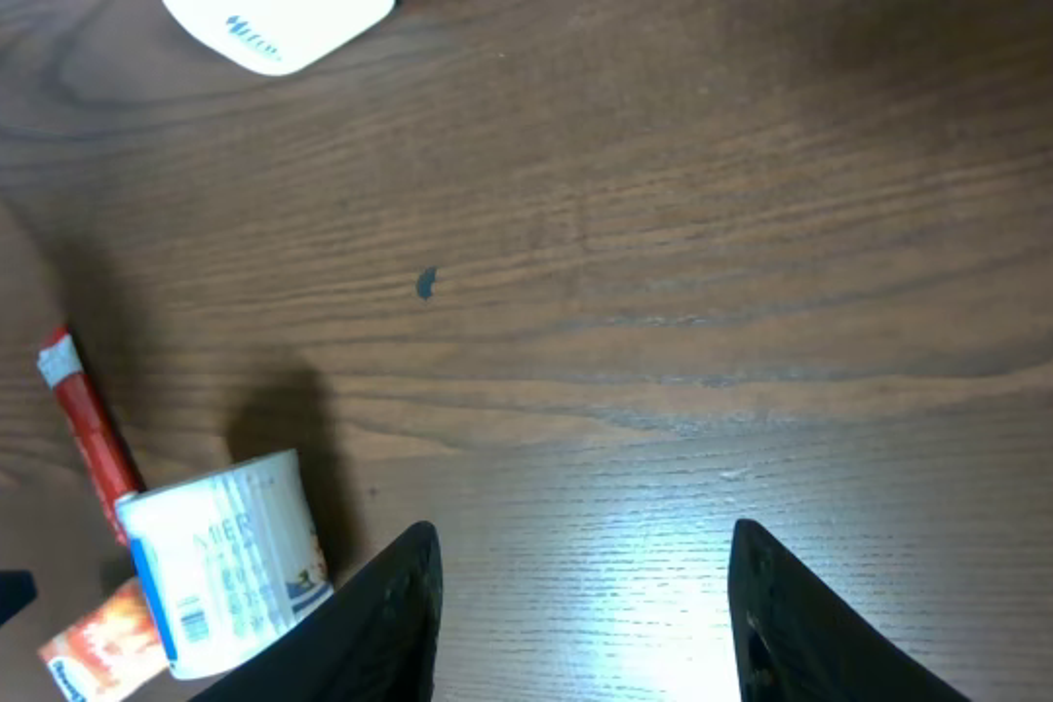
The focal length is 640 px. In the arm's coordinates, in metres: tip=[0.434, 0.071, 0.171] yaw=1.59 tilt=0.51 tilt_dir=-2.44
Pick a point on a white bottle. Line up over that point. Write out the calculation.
White bottle: at (273, 36)
Going straight down, the gripper lands at: (721, 417)
Offset right in the image: about -0.202 m
Offset up in the image: about 0.171 m
Image right, in the arm's axes = (cos(yaw), sin(yaw)) = (cos(1.59), sin(1.59)) = (-0.019, 1.000)
Image up, in the arm's axes = (-sin(yaw), cos(yaw)) = (-1.000, -0.019)
Move = offset right * image right + offset up * image up = -0.202 * (-0.019, 1.000) + 0.171 * (-1.000, -0.019) = (-0.167, -0.205) m
New position = tip + move = (0.434, 0.071) + (-0.167, -0.205) = (0.267, -0.134) m
Distance to move = sqrt((-0.167)^2 + (-0.205)^2) = 0.264 m
Lined up before the move (within 0.02 m)? 0.264 >= 0.02, so no
